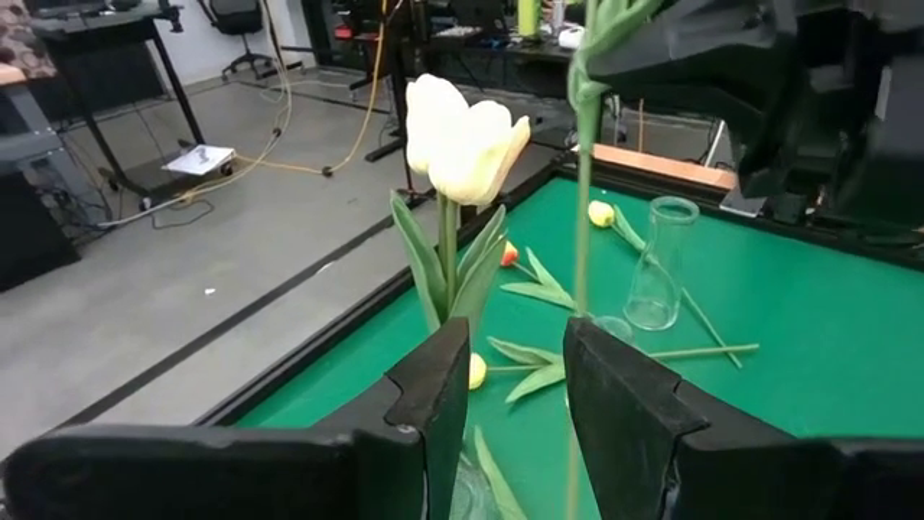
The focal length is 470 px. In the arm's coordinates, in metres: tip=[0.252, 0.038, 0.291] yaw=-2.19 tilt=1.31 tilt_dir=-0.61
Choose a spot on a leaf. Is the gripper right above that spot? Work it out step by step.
Leaf: pixel (501, 496)
Going straight down, the gripper lands: below the picture
Offset right in the picture: about 0.007 m
Offset up in the picture: about 0.125 m
Picture right, in the arm's axes = (cos(yaw), sin(yaw)) = (cos(-2.19), sin(-2.19)) = (-0.580, -0.814)
Picture up, in the arm's axes = (-sin(yaw), cos(yaw)) = (0.814, -0.580)
Move = offset right * picture right + offset up * picture up = 0.007 * (-0.580, -0.814) + 0.125 * (0.814, -0.580) = (0.098, -0.078) m
New position = tip + move = (0.252, 0.038) + (0.098, -0.078) = (0.350, -0.040) m
Distance to move = sqrt(0.098^2 + (-0.078)^2) = 0.125 m
Lined up (within 0.02 m)? 0.125 >= 0.02, so no
